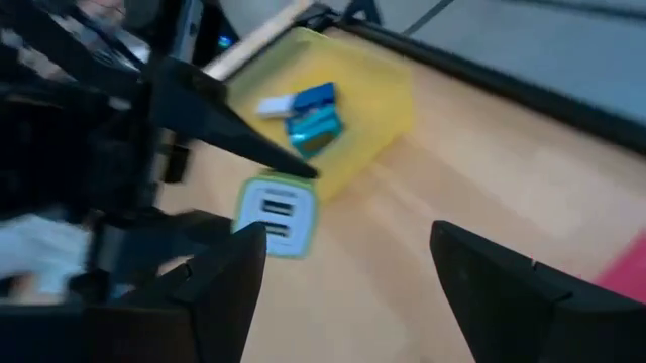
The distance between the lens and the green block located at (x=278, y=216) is 14.9 cm.
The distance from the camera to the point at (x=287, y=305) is 33.1 cm.
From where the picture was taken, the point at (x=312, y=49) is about 53.0 cm away.
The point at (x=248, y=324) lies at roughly 9.0 cm from the camera.
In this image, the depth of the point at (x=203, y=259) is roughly 7.7 cm.
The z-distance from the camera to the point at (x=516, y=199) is 29.6 cm.
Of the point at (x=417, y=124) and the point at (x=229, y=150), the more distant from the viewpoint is the point at (x=417, y=124).
